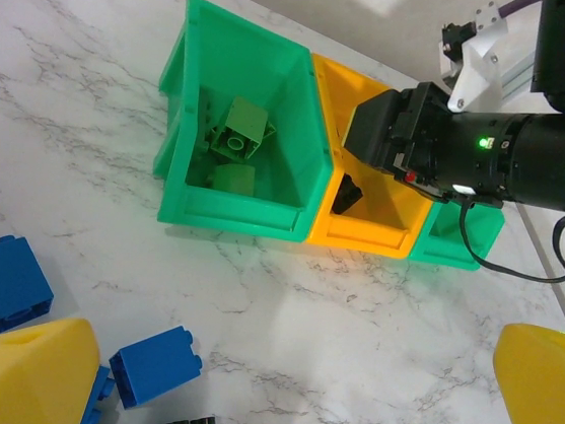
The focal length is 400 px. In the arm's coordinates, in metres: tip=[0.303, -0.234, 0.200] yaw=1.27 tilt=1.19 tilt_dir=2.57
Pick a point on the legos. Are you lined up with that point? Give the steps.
Legos: at (156, 364)
Spot straight below the gripper: (116, 418)
Error right in the image ≈ 0.010 m
Error up in the image ≈ 0.026 m
Image right, in the arm's axes = (cos(yaw), sin(yaw)) = (cos(1.27), sin(1.27)) = (0.296, 0.955)
Image up, in the arm's axes = (-sin(yaw), cos(yaw)) = (-0.955, 0.296)
Move = error right × image right + error up × image up = 0.010 × (0.296, 0.955) + 0.026 × (-0.955, 0.296) = (-0.022, 0.017) m
Goal = tip + move = (0.303, -0.234) + (-0.022, 0.017) = (0.281, -0.217) m
Distance to move = √((-0.022)² + 0.017²) = 0.028 m
Lined up (within 0.02 m)? 0.028 ≥ 0.02, so no
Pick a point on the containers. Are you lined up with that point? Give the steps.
Containers: at (234, 216)
Spot straight below the gripper: (116, 418)
Error right in the image ≈ 0.044 m
Error up in the image ≈ 0.135 m
Image right, in the arm's axes = (cos(yaw), sin(yaw)) = (cos(1.27), sin(1.27)) = (0.296, 0.955)
Image up, in the arm's axes = (-sin(yaw), cos(yaw)) = (-0.955, 0.296)
Move = error right × image right + error up × image up = 0.044 × (0.296, 0.955) + 0.135 × (-0.955, 0.296) = (-0.116, 0.082) m
Goal = tip + move = (0.303, -0.234) + (-0.116, 0.082) = (0.187, -0.152) m
Distance to move = √((-0.116)² + 0.082²) = 0.142 m
Lined up (within 0.02 m)? 0.142 ≥ 0.02, so no
